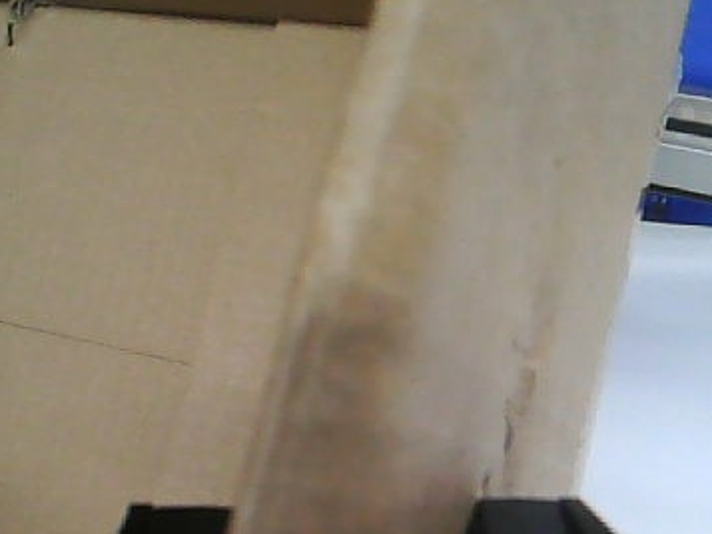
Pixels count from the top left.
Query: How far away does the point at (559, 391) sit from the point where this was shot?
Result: It's 6.4 in away.
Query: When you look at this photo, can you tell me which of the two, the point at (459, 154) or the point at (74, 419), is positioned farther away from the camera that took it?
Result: That would be the point at (74, 419).
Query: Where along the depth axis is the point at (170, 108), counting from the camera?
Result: 14.1 in from the camera.
